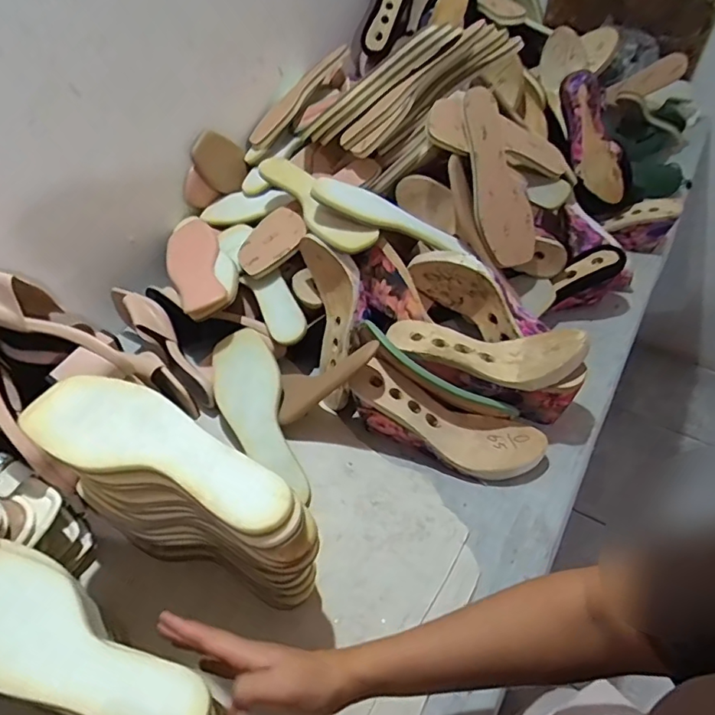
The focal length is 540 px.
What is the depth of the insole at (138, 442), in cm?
42.7
